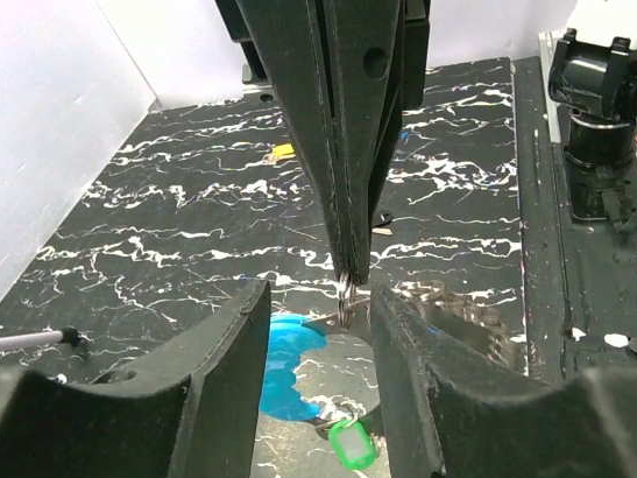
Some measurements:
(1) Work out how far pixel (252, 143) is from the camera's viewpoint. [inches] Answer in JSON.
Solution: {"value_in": 29.3}
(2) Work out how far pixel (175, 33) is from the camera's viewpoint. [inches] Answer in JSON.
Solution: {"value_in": 33.2}
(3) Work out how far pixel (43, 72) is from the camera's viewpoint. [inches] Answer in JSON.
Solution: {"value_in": 29.3}
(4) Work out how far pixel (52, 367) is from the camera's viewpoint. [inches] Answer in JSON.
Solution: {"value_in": 21.5}
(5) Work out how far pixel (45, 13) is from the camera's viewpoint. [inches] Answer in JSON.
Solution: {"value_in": 29.4}
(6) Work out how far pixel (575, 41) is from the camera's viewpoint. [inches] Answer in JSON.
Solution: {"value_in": 16.0}
